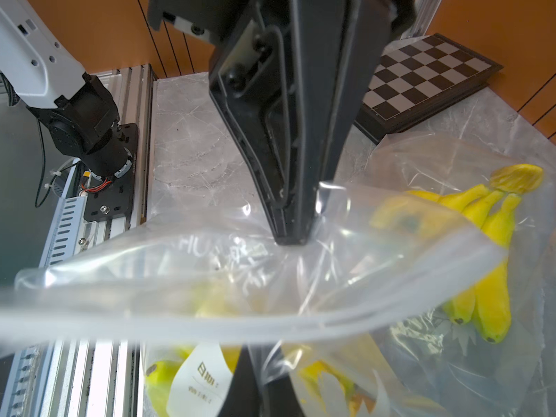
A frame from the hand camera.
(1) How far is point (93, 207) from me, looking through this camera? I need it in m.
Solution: 0.354 meters.
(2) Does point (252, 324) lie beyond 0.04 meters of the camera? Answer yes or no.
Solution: yes
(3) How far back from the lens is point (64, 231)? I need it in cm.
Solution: 33.9 centimeters or so.
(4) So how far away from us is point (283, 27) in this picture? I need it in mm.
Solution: The depth is 72 millimeters.
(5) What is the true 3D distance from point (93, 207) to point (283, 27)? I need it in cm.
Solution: The distance is about 41.3 centimeters.
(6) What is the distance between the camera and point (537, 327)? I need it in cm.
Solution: Estimated at 30.3 centimeters.
